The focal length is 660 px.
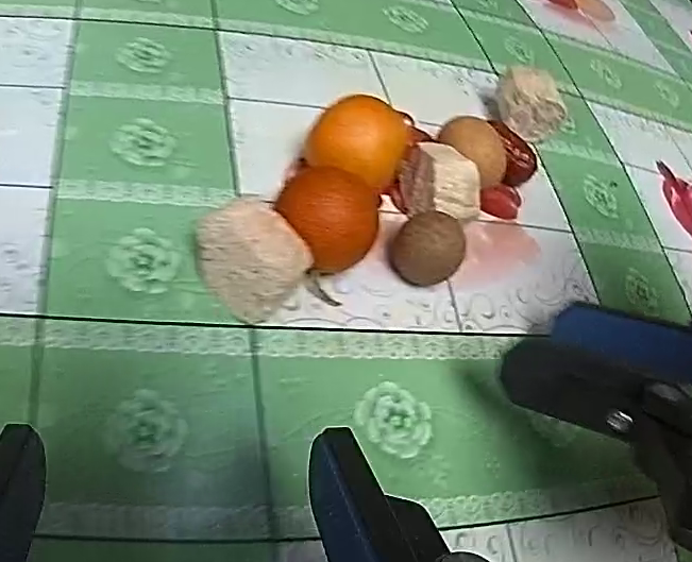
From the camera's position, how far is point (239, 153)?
0.714 feet

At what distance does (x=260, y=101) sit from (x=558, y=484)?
167mm

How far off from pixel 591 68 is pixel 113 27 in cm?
26.6

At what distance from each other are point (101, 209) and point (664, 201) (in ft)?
0.860

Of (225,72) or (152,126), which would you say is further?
(225,72)

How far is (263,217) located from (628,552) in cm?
15.2

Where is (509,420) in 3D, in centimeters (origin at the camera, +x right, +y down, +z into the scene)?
(5.1, 4.1, 19.3)

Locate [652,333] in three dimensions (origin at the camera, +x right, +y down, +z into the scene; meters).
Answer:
(0.092, 0.014, 0.179)

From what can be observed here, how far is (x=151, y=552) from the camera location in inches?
5.35

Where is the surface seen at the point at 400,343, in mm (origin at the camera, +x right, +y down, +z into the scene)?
(16, 18, 195)

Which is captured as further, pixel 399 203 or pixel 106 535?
pixel 399 203

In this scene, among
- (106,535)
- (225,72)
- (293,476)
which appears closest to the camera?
(106,535)

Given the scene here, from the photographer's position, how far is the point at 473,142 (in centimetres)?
22.6

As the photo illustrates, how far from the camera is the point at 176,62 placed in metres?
0.236

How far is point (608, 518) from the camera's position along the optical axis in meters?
0.184

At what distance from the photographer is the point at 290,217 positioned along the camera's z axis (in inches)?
7.07

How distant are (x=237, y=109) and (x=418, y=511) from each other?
173 mm

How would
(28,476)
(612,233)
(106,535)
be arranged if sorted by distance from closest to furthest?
(28,476) < (106,535) < (612,233)

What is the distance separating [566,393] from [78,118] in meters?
0.175

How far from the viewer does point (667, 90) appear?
0.384 metres

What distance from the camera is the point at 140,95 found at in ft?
0.720

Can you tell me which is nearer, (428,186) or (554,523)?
(554,523)

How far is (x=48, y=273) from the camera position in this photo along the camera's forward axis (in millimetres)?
168
